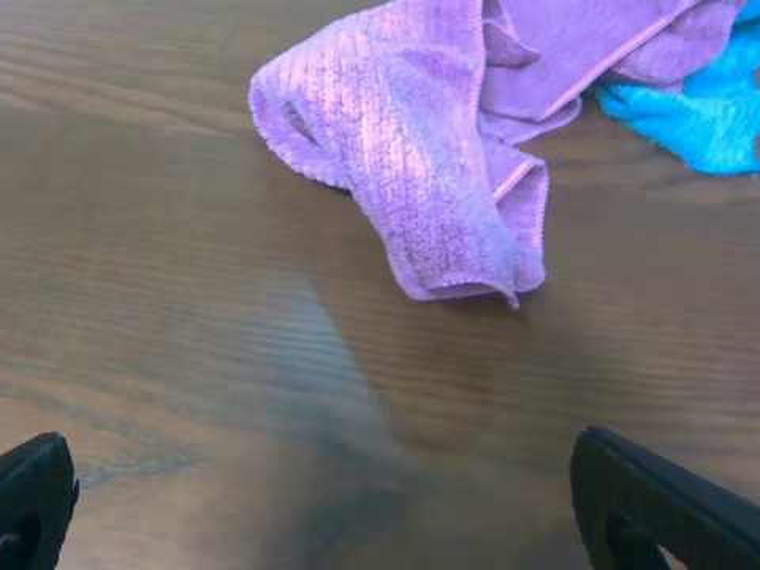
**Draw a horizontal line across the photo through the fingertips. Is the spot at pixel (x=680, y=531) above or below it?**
The spot at pixel (x=680, y=531) appears below the fingertips in the photo.

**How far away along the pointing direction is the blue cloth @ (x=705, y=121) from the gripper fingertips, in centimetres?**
23.6 cm forward.

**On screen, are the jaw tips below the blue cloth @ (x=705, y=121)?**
Yes.

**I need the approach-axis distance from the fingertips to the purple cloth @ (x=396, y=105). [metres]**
0.153 m more.

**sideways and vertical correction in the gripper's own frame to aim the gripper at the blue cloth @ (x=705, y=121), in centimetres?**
The alignment correction needed for the blue cloth @ (x=705, y=121) in gripper coordinates is 22.6 cm right and 3.4 cm up.

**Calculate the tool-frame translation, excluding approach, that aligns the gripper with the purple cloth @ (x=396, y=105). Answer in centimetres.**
The gripper should go 3.4 cm right and 5.0 cm up.

